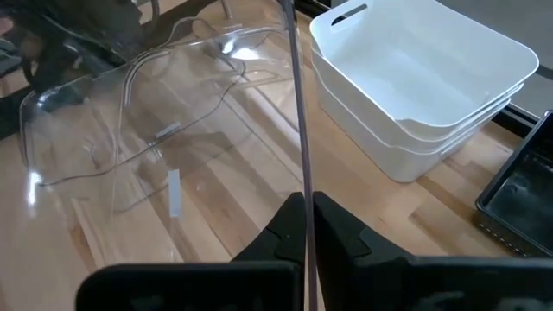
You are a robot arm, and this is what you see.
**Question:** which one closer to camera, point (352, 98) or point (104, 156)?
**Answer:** point (352, 98)

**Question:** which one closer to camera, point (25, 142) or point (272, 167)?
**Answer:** point (272, 167)

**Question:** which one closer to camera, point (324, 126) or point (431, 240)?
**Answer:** point (431, 240)

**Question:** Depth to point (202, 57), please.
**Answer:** about 0.506 metres

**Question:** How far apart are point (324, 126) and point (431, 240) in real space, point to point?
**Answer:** about 0.191 metres

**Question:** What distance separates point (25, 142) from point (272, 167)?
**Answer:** about 0.419 metres

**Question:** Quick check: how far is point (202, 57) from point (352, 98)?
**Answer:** about 0.322 metres

